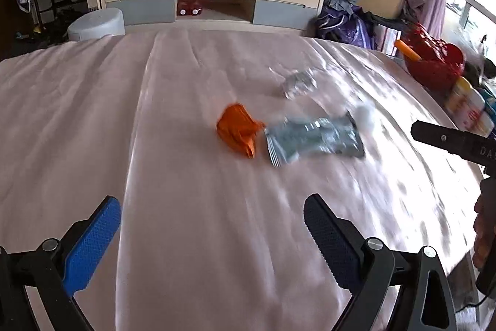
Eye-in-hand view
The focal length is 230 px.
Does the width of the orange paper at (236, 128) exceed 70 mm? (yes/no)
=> no
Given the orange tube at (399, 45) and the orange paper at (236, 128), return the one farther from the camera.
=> orange tube
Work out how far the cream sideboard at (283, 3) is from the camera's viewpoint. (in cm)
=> 123.5
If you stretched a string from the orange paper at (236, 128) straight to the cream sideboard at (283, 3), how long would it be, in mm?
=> 1382
